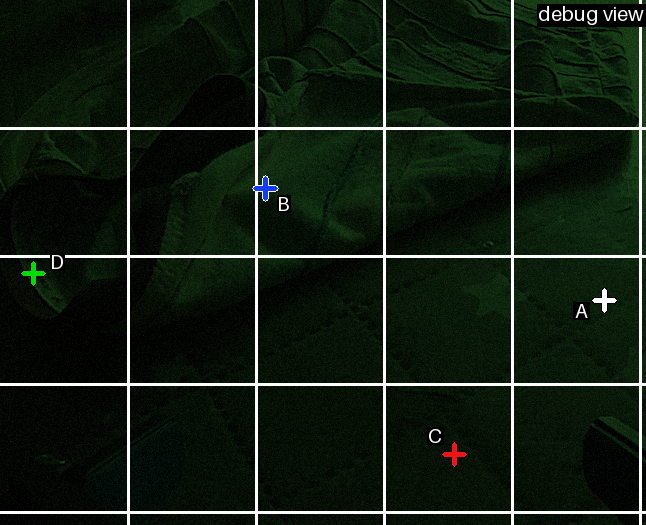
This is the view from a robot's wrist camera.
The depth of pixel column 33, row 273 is twenty-two centimetres.
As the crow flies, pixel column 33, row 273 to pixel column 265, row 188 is ten centimetres.
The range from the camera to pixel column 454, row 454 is seventeen centimetres.
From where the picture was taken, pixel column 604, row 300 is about twenty-one centimetres away.
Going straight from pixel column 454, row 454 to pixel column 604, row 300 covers nine centimetres.
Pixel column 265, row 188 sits twenty-three centimetres from the camera.
